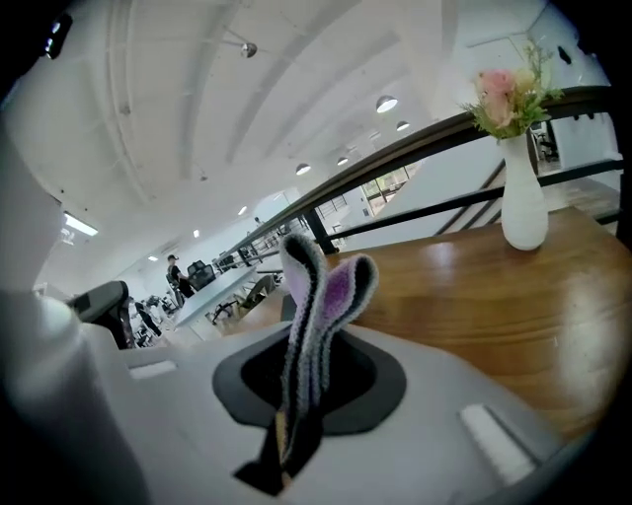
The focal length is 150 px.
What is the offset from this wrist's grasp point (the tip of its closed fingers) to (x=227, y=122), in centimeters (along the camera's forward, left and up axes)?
(260.7, 217.3, 324.0)

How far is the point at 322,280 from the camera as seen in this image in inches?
3.31

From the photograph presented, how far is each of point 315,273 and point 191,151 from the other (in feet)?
16.230

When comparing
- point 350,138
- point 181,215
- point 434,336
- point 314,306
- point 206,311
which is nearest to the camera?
point 314,306

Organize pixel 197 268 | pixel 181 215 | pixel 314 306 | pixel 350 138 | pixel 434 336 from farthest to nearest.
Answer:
pixel 350 138
pixel 181 215
pixel 197 268
pixel 434 336
pixel 314 306

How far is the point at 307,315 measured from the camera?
8.1 cm

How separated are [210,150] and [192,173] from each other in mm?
1002

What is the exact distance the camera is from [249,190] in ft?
16.390

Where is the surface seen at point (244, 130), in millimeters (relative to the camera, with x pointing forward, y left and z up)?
(3323, 2008, 3407)

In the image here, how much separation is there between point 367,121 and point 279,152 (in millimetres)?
3340

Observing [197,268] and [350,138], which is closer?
[197,268]

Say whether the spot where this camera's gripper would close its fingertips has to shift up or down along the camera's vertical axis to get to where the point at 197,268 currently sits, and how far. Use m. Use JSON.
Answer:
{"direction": "down", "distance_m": 0.323}

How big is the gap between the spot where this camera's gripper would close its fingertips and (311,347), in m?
0.030

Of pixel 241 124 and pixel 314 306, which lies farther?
pixel 241 124

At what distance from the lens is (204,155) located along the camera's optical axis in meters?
3.271

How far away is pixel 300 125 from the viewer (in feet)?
13.228

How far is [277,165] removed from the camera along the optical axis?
5170 millimetres

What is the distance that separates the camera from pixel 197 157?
3.149 m

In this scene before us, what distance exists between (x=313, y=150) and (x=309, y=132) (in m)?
0.840

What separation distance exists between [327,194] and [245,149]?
17.025ft

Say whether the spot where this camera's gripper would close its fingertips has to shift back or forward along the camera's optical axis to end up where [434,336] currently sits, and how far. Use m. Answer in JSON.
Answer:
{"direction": "forward", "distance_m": 0.092}

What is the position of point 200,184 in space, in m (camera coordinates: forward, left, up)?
(3.939, 3.719, 2.152)

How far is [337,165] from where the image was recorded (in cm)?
564.0

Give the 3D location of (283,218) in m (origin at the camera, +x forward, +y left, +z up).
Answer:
(0.877, 0.190, 0.196)

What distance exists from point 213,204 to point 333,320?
579.1 cm

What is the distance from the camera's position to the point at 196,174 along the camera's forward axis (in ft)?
12.184

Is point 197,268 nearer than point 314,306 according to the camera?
No
